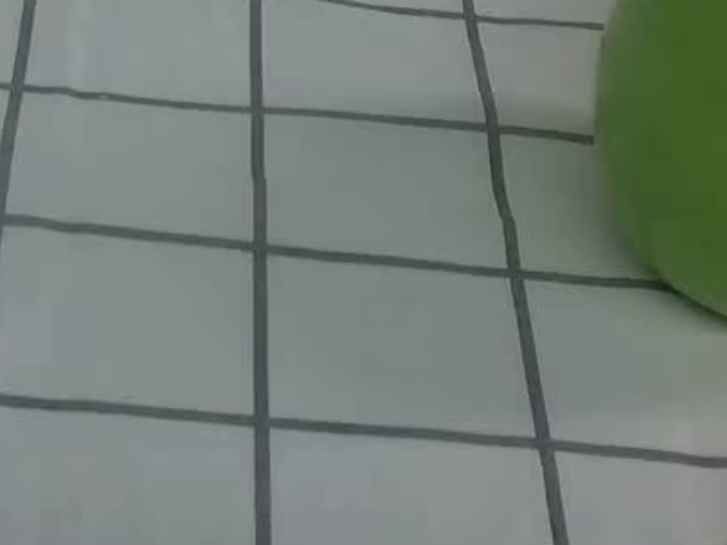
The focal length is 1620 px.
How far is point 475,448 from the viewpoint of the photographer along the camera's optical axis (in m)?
0.27

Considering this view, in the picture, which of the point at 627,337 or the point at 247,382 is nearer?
the point at 247,382

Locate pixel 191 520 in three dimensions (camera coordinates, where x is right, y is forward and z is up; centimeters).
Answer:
(-2.6, 24.9, -3.8)

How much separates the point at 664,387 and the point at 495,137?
6.6 cm

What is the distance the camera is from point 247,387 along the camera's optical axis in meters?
0.27

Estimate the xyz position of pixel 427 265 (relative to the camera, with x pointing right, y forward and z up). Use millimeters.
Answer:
(12, 300, 1)

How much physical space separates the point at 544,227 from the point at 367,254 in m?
0.04

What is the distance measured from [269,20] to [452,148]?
50mm

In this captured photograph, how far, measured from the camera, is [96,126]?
308mm

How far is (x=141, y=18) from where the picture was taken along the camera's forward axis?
334mm

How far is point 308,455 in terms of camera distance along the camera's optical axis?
0.863 ft

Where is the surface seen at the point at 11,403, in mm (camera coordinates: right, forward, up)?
(-57, 258, -21)

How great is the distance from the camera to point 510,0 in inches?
14.32

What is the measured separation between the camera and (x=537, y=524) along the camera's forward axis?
263mm

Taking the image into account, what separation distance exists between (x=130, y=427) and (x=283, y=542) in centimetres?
3.1

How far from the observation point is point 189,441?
260 mm

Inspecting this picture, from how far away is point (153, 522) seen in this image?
24.8cm

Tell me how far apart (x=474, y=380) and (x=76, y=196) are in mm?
79

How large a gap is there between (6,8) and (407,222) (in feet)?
0.31
